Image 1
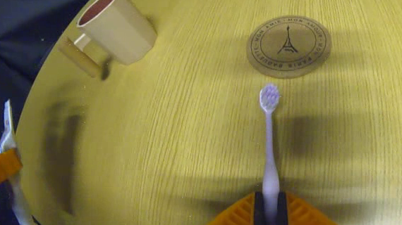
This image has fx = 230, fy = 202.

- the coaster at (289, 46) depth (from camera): 20.7 cm.
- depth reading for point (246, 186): 17.6 cm.
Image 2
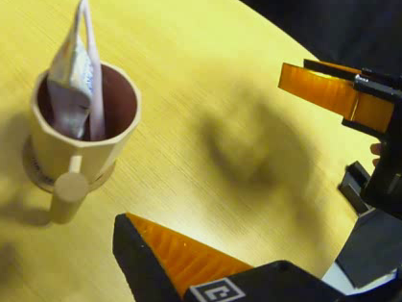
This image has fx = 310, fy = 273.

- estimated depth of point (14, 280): 18.3 cm.
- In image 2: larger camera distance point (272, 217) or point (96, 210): Point (272, 217).
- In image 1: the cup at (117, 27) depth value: 24.6 cm.
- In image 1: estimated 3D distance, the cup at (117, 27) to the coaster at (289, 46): 20.2 cm.
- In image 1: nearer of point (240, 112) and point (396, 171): Point (396, 171).
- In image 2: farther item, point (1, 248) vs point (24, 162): Point (24, 162).
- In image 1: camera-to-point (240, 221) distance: 10.6 cm.
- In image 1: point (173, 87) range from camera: 25.4 cm.
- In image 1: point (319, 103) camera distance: 17.3 cm.
